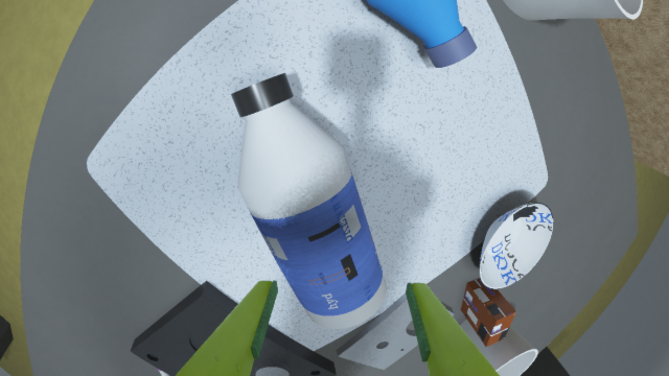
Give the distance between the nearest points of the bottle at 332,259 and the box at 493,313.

5 inches

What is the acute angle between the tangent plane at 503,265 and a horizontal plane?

47 degrees

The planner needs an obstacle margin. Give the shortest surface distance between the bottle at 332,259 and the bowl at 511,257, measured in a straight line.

3 inches

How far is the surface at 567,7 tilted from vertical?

0 degrees

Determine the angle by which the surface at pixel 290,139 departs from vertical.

55 degrees

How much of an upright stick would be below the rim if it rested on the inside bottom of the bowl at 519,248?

1 inch

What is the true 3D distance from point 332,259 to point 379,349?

7 inches

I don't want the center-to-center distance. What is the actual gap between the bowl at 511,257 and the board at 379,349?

2 inches

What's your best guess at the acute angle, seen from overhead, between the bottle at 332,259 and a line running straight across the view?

72 degrees

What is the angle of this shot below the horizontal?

65 degrees

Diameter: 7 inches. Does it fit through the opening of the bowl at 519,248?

No

